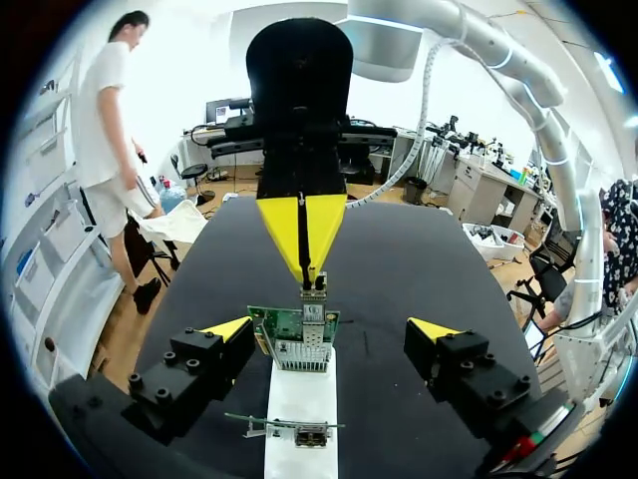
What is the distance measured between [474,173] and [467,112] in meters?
1.55

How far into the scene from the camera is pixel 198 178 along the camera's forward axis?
7.938ft

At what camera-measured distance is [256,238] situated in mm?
429

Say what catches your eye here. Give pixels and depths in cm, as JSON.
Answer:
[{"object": "thin green circuit-board optical module", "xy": [295, 340], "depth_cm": 15.9}]

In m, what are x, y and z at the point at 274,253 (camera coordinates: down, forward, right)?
(0.019, 0.395, -0.104)

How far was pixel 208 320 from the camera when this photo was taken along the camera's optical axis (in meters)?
0.27

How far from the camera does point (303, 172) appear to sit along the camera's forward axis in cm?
12.0

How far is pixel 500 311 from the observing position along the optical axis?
0.998 ft

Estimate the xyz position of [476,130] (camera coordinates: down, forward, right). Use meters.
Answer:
(-1.647, 2.143, 2.130)

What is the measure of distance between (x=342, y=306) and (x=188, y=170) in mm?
2400

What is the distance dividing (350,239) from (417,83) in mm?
2815

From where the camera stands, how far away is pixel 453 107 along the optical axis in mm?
2062

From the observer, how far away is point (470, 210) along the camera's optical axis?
1.56 m

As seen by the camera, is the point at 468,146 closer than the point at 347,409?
No

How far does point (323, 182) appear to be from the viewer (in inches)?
4.57

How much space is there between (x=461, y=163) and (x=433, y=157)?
602mm

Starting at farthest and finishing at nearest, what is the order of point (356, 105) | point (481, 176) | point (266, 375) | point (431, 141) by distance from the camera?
point (356, 105) → point (431, 141) → point (481, 176) → point (266, 375)

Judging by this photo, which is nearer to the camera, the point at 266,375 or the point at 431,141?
the point at 266,375
